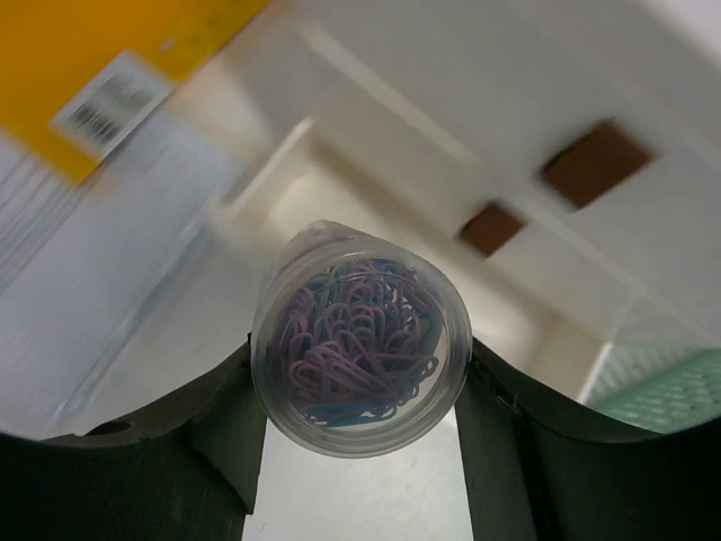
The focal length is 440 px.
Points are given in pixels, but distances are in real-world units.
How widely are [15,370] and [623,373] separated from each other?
43.7 cm

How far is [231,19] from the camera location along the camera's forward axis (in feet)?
1.052

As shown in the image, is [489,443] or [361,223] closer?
[489,443]

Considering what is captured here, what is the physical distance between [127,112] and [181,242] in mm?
92

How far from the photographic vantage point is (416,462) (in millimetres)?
317

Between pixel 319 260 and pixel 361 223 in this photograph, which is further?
pixel 361 223

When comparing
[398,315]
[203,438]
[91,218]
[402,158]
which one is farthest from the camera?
[91,218]

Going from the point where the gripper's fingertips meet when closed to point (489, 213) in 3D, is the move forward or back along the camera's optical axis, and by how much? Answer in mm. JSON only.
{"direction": "forward", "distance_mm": 87}

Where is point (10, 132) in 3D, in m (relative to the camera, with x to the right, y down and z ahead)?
(-0.232, -0.092, 0.287)

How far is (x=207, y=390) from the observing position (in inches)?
3.73

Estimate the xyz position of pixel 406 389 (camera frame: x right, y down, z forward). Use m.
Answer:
(0.011, 0.031, 0.117)

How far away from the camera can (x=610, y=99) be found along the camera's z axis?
15.6cm

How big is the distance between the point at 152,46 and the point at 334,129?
0.153 metres

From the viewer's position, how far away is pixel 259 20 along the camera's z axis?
337mm

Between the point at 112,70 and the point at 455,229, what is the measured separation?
0.827 ft

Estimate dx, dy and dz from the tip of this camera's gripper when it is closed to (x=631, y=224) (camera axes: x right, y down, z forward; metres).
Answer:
(0.120, -0.045, 0.046)

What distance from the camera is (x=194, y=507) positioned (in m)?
0.073

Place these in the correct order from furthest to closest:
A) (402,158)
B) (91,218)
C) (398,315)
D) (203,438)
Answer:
(91,218), (402,158), (398,315), (203,438)

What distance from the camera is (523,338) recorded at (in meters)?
0.347

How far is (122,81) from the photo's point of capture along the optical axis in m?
0.294

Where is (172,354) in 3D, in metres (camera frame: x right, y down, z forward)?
(-0.129, 0.054, 0.295)

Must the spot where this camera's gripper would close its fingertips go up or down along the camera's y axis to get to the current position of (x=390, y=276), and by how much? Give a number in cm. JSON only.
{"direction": "up", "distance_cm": 2.2}

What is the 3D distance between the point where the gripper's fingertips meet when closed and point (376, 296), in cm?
3.6

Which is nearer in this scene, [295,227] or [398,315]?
[398,315]

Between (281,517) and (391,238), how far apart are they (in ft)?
0.686

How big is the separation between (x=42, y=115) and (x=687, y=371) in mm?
521

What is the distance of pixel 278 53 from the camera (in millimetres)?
337
